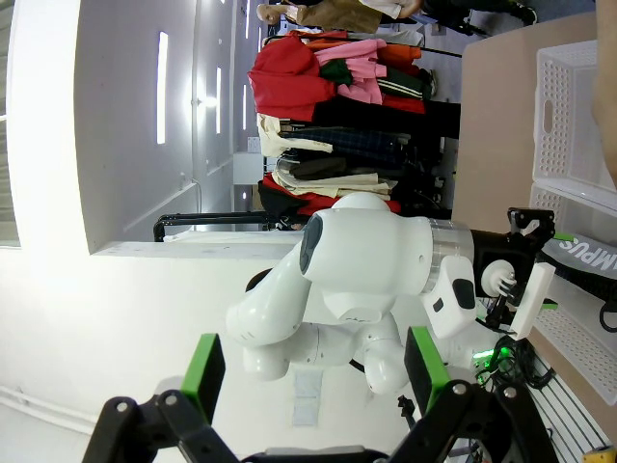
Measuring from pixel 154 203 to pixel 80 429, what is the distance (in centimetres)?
212.3

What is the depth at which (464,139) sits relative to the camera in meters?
0.822

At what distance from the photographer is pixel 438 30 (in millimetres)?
2678

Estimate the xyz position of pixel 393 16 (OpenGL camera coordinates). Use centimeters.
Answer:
(47.4, 130.1, -172.7)

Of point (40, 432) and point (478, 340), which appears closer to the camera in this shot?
point (478, 340)

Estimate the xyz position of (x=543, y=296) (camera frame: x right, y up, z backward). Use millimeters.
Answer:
(215, -54, -275)

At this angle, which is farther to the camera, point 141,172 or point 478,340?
point 141,172

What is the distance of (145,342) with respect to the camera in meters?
1.916

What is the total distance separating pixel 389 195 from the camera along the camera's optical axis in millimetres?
2000

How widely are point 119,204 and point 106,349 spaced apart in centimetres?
102.3

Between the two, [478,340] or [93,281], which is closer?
[478,340]

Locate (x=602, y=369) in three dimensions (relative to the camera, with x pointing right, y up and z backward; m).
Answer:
(0.387, -0.175, -0.327)

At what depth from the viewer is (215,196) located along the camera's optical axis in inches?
200.07

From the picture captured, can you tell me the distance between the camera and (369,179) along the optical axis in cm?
190.1

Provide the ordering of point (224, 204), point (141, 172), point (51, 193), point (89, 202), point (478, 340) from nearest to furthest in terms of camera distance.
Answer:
point (478, 340) < point (51, 193) < point (89, 202) < point (141, 172) < point (224, 204)

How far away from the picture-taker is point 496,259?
0.332 metres

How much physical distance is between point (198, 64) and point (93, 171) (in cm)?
272.8

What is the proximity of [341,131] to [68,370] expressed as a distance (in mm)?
2455

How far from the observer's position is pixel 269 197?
2.057 metres

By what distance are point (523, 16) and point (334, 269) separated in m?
1.977

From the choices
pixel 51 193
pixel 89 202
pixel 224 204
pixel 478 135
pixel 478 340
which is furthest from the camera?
pixel 224 204

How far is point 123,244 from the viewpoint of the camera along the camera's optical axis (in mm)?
2020

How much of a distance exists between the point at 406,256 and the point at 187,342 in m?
1.887
